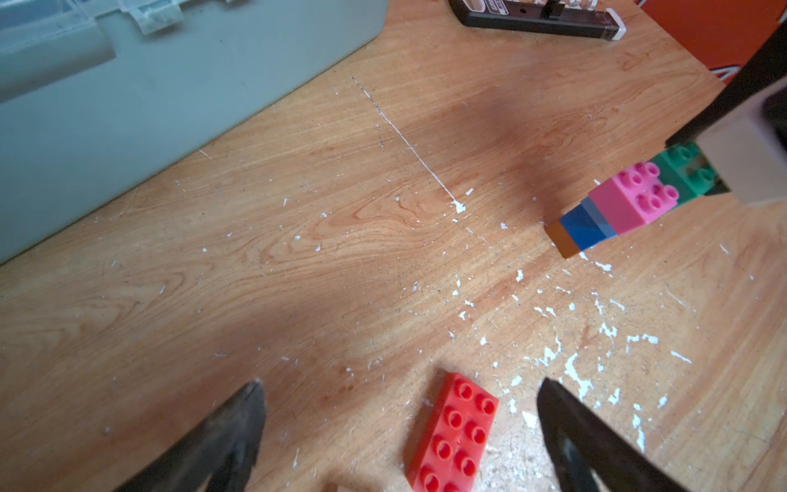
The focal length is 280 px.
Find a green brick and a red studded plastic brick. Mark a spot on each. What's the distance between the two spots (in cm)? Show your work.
Green brick: pixel (687, 171), depth ≈ 18.8 cm
Red studded plastic brick: pixel (444, 467), depth ≈ 16.1 cm
Difference across the image ≈ 23.9 cm
Depth difference = 18.8 − 16.1 = 2.7 cm
Straight-line distance = √(difference across the image² + depth difference²) = √(23.9² + 2.7²) = 24.1 cm
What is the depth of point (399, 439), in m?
0.18
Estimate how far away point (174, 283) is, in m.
0.19
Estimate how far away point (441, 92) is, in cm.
31.2
